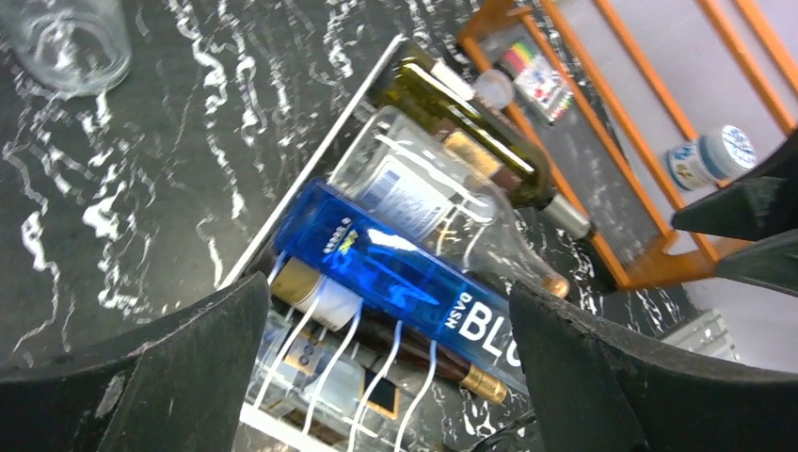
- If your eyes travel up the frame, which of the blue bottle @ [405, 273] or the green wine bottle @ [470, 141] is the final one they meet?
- The green wine bottle.
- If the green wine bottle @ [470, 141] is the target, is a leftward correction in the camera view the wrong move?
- Yes.
